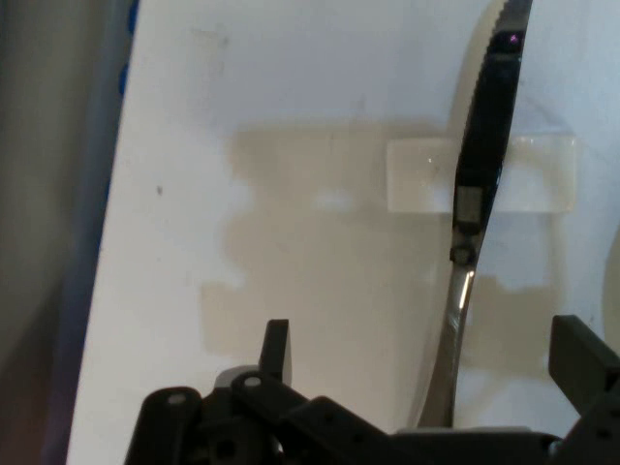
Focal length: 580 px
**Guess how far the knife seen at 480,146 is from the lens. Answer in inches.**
It's 9.0 inches away.

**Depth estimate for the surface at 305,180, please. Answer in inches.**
Roughly 10.7 inches from the viewpoint.

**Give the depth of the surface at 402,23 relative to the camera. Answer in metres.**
I'd say 0.252 metres.

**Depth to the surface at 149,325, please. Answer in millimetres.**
306 millimetres, roughly.

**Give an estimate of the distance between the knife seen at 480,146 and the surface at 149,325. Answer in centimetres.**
About 18.7 centimetres.

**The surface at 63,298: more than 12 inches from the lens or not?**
yes

